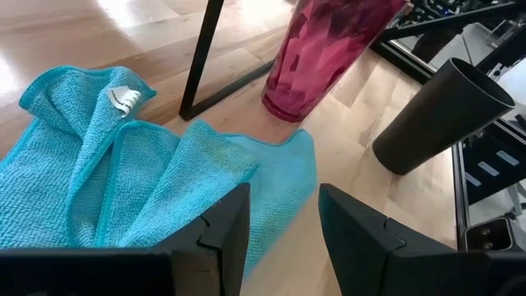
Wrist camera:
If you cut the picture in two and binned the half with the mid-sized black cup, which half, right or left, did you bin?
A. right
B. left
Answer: A
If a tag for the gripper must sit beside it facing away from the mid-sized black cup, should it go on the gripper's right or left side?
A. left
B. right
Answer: A
